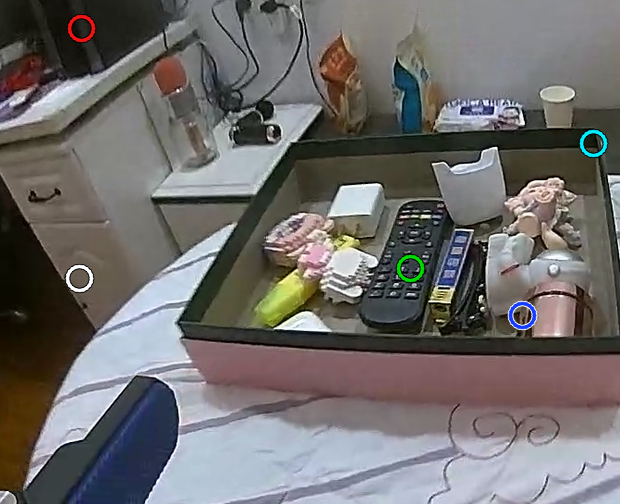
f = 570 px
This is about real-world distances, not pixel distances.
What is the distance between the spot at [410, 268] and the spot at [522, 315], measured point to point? About 100 mm, straight-line.
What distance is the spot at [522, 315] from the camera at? I'd say 330 mm.
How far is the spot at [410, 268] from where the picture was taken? Roughly 409 mm.
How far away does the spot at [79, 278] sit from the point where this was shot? About 1368 mm from the camera.
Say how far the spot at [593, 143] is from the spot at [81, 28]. I'd say 1109 mm.
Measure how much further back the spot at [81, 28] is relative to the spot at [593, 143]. Approximately 707 mm.
